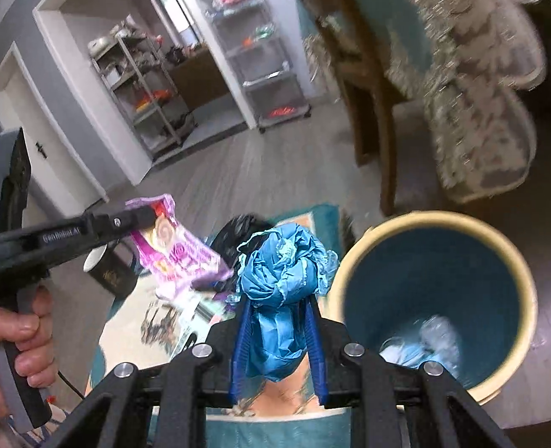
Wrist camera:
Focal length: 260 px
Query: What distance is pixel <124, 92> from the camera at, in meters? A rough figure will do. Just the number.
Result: 1.96
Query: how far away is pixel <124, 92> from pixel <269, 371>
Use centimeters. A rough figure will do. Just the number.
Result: 272
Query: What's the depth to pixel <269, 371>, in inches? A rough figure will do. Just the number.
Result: 4
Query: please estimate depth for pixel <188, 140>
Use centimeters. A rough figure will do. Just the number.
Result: 227
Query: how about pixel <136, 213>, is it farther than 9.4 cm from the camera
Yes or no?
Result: yes
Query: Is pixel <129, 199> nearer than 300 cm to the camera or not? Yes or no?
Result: yes
